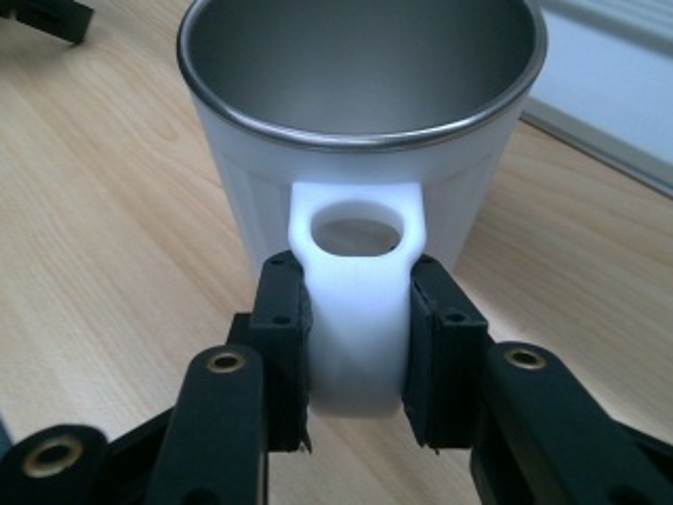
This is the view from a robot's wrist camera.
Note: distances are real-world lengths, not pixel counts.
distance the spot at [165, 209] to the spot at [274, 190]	14 centimetres
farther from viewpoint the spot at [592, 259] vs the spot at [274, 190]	the spot at [592, 259]
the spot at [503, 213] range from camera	20 centimetres
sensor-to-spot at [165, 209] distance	21 centimetres
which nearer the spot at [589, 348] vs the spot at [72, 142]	the spot at [589, 348]
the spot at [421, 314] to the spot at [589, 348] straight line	13 centimetres
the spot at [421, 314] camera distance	8 centimetres
